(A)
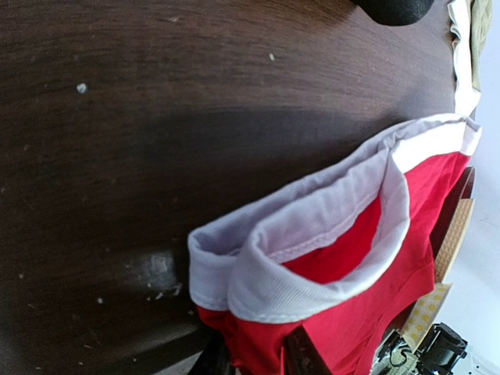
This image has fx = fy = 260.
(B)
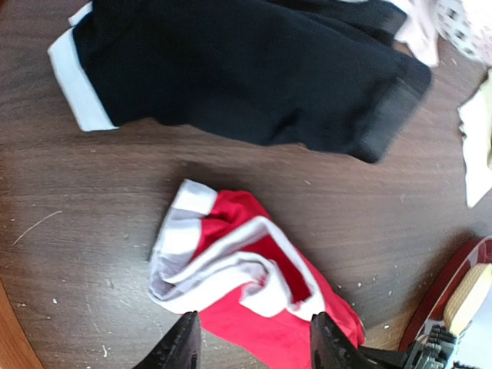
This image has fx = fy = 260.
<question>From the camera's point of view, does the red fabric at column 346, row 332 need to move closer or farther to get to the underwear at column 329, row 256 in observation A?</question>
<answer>closer</answer>
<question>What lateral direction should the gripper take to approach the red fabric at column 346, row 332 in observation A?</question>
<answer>right</answer>
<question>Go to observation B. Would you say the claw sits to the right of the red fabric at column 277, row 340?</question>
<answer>No.</answer>
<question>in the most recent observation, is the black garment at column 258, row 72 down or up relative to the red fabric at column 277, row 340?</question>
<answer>up</answer>
